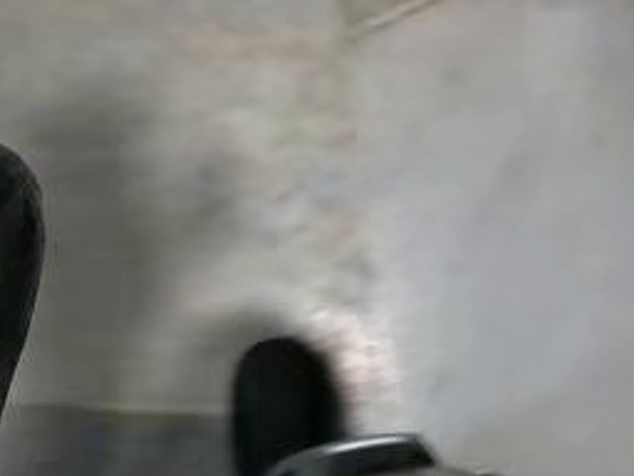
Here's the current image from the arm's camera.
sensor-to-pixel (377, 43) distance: 683 mm
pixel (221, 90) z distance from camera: 676 mm
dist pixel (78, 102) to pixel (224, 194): 117 mm
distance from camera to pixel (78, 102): 671 mm
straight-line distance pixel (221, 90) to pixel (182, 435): 226 mm
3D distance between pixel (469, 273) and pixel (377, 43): 167 mm
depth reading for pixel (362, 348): 675 mm
